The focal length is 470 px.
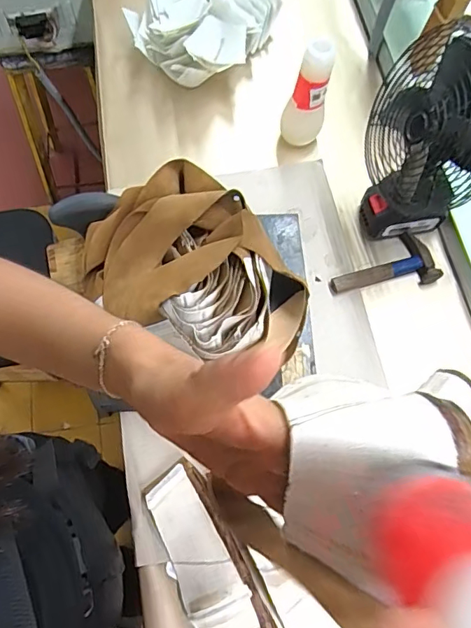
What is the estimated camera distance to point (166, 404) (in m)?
0.20

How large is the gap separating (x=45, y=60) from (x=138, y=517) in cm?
106.8

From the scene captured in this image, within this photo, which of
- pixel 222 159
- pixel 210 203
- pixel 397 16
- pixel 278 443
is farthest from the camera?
pixel 397 16

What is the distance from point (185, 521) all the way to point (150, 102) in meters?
0.71

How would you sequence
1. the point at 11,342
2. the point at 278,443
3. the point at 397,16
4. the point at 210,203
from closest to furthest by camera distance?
1. the point at 278,443
2. the point at 11,342
3. the point at 210,203
4. the point at 397,16

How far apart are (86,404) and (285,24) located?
1.06m

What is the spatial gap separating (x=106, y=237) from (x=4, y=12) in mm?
744

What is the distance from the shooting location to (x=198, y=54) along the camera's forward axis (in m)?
0.85

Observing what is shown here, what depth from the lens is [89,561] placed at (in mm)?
416

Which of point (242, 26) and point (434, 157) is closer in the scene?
point (434, 157)

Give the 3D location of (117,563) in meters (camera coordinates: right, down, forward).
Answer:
(-0.118, 0.248, 0.447)

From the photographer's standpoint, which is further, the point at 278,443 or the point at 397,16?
the point at 397,16

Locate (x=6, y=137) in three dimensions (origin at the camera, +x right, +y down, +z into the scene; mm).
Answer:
(-778, -596, 1524)

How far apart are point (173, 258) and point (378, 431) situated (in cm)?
48.5

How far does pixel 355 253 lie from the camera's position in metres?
0.78

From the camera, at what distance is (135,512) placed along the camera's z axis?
0.60 m

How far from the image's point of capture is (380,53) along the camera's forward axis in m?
0.95

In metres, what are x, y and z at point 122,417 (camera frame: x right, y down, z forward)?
(-0.164, 0.149, 0.654)

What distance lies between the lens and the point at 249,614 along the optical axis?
1.799ft

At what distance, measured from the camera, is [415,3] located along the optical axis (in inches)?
37.89

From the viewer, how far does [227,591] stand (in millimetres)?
543

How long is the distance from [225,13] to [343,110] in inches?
10.79

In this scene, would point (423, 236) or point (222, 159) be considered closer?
point (423, 236)
